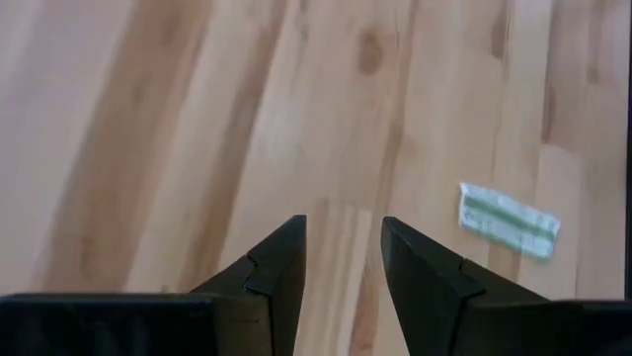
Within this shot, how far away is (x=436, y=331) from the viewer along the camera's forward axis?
6.9 cm

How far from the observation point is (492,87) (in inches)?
10.05

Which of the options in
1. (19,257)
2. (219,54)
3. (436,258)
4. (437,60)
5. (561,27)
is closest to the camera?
(436,258)

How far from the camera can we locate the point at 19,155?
0.17 meters

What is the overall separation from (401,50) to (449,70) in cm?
4.3

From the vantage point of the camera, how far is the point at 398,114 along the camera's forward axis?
229 millimetres

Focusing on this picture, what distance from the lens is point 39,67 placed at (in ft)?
0.57

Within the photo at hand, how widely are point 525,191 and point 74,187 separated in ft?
1.00

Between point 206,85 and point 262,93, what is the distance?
0.03 meters

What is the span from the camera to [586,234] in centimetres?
25.9

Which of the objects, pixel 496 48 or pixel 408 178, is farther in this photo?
pixel 496 48

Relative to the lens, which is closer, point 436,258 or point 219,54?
point 436,258

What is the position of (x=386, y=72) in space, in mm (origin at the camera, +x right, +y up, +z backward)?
(50, 78, -231)

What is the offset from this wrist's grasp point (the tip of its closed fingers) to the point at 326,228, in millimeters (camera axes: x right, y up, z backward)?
(-5, -12, -94)

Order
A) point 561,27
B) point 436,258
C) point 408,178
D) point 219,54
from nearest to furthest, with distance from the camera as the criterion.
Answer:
point 436,258
point 219,54
point 408,178
point 561,27

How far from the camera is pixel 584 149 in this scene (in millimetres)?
272

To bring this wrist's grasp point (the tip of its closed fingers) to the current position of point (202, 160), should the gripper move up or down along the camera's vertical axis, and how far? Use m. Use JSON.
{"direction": "up", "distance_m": 0.031}

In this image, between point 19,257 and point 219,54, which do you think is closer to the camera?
point 19,257

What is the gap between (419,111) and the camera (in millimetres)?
234

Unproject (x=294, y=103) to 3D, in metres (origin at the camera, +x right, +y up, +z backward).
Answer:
(-0.015, 0.051, -0.210)

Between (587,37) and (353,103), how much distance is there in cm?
24.9

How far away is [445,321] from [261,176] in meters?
0.15

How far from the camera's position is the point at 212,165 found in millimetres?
191

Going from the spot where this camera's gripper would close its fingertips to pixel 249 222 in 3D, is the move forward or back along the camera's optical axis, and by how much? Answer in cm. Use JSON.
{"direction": "forward", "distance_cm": 8.2}

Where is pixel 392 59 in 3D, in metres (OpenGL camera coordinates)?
(0.055, 0.089, -0.234)

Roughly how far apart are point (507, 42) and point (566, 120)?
84mm

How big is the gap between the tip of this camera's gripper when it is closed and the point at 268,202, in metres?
0.10
